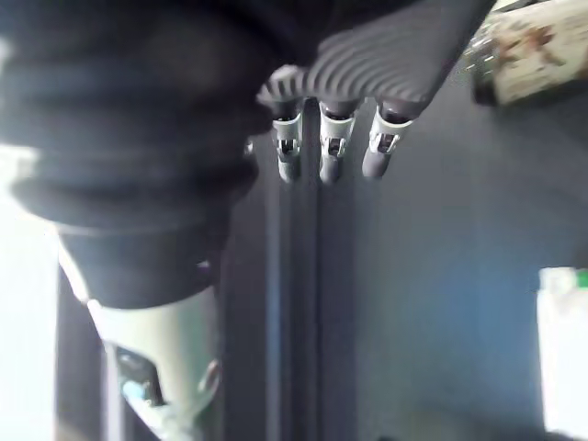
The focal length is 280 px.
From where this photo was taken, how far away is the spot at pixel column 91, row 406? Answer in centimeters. roughly 26 centimeters
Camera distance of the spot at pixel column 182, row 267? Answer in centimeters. roughly 6 centimeters
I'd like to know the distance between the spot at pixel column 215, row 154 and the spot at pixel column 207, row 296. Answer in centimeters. roughly 4 centimeters
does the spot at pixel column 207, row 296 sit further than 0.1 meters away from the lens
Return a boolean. false
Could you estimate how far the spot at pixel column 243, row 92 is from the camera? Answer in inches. roughly 2 inches
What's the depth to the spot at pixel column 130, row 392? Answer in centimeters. roughly 7 centimeters
